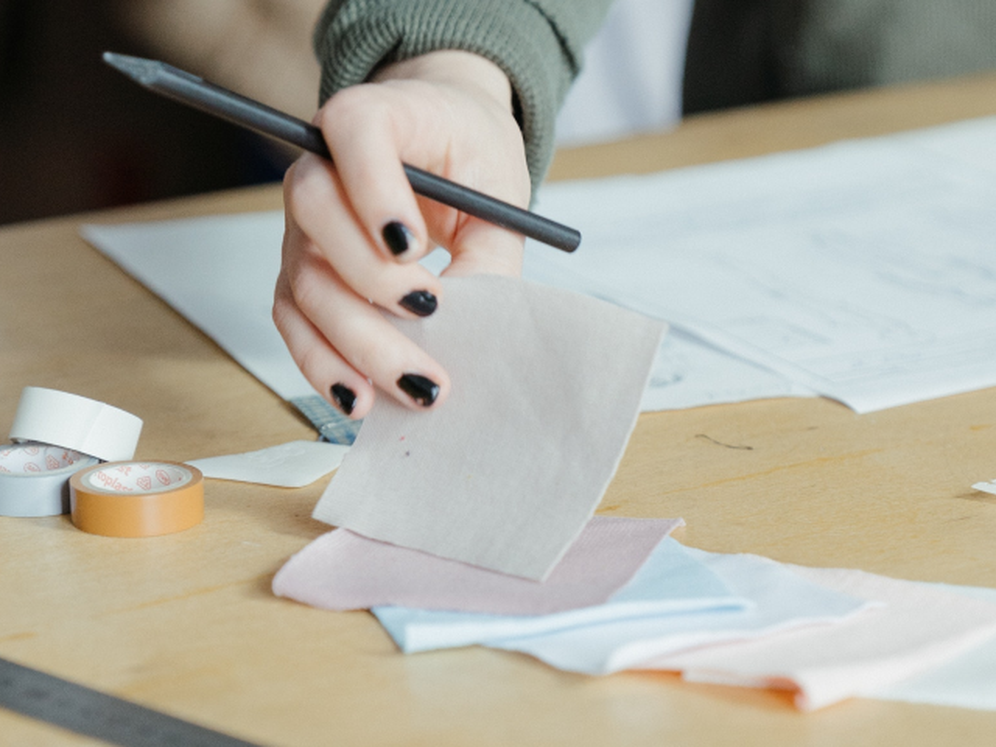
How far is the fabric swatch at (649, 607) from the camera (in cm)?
88.6
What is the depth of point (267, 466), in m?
1.01
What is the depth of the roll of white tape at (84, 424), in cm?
98.7
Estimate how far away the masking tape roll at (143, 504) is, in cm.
95.2
